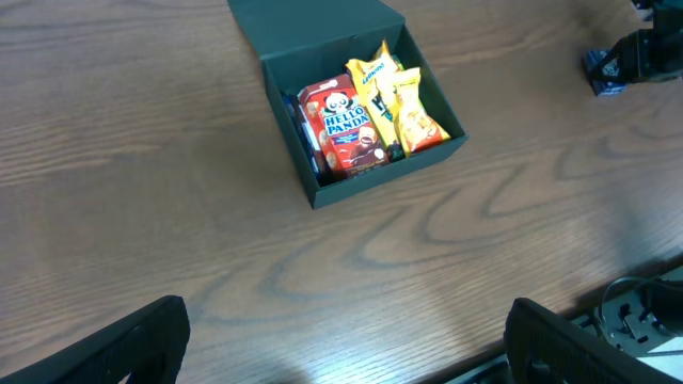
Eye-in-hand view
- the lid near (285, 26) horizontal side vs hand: left
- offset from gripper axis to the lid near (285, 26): left: 0.077 m and up: 0.069 m
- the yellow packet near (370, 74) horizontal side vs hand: right
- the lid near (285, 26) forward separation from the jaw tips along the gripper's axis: 0.429 m
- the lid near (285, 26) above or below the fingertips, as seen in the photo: above
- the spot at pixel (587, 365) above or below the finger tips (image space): below
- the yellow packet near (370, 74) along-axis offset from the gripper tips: 0.401 m
